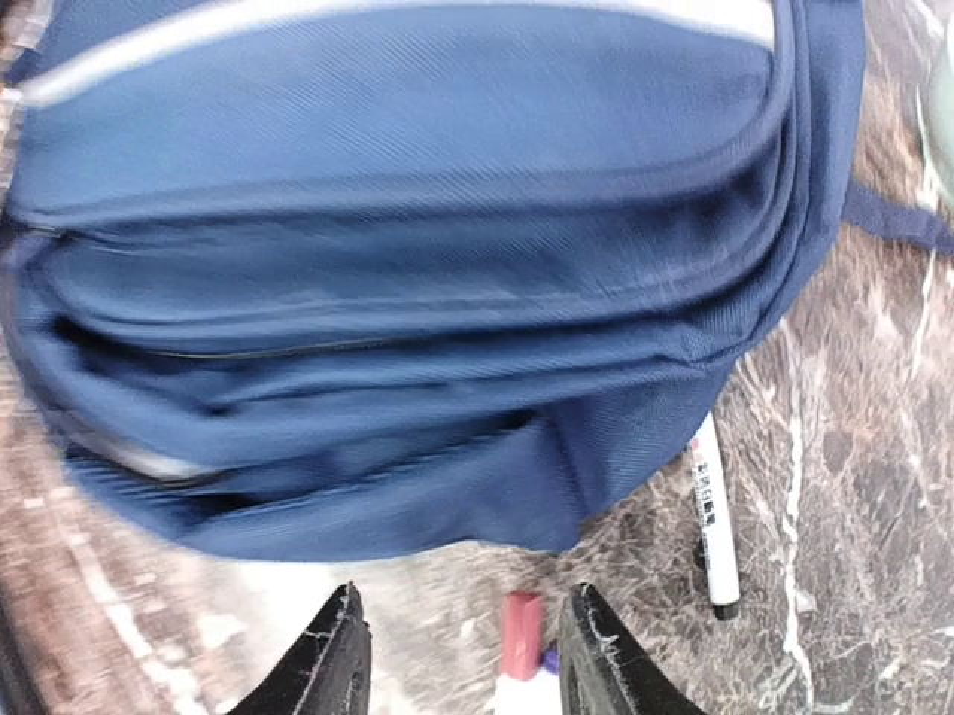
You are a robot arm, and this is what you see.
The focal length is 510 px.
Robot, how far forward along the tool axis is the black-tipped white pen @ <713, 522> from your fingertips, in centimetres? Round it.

approximately 5cm

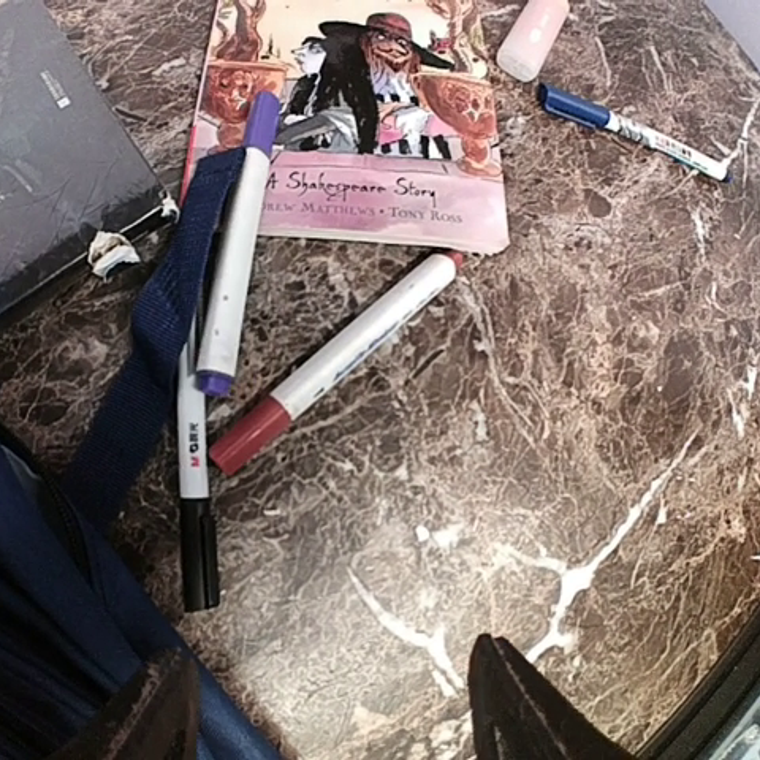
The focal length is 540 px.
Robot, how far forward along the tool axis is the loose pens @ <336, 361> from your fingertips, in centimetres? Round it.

approximately 12cm

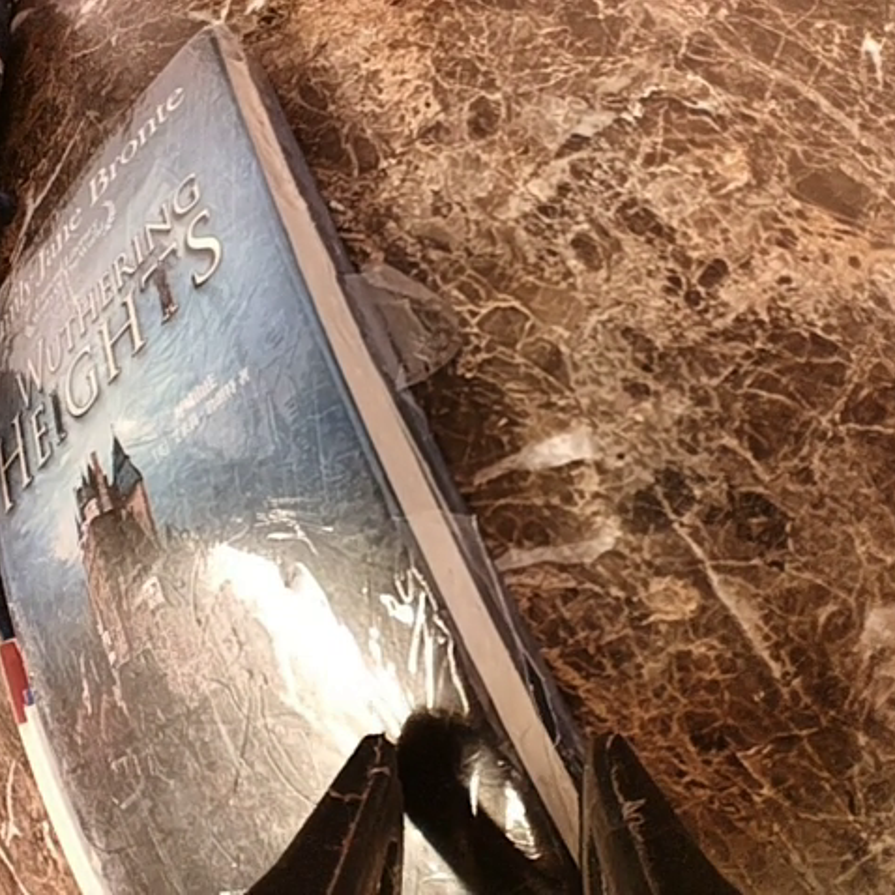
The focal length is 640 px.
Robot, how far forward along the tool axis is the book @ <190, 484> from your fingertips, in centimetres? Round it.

approximately 4cm

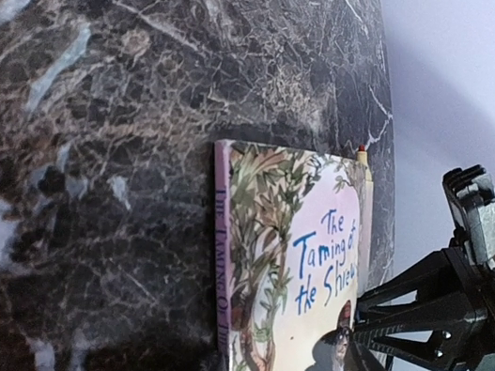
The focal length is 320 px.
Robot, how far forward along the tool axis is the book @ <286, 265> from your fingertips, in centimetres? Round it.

approximately 3cm

